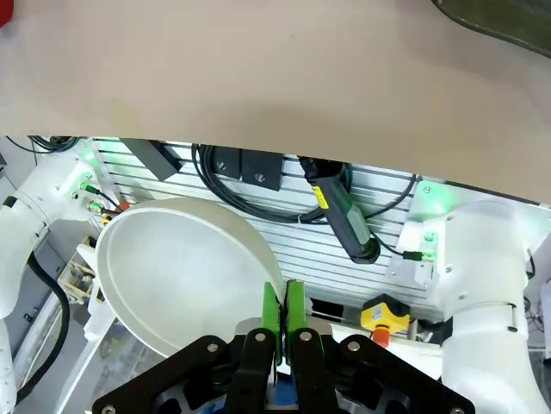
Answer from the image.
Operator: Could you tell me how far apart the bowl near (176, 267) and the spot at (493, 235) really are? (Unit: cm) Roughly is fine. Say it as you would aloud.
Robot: thirty-seven centimetres
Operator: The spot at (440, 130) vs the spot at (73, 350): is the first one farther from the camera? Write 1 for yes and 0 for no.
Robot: 0
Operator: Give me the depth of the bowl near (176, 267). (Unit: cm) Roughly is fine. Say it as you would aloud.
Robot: nineteen centimetres
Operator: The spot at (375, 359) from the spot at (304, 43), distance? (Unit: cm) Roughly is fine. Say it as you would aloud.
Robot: seventeen centimetres
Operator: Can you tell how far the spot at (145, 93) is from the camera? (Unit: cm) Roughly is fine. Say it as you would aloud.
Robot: twenty-three centimetres
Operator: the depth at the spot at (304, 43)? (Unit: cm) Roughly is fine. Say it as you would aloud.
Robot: seventeen centimetres
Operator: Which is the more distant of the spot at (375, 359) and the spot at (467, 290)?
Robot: the spot at (467, 290)
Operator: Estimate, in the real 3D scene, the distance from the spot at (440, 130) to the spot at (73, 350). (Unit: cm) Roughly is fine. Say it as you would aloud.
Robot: three hundred eighty-five centimetres
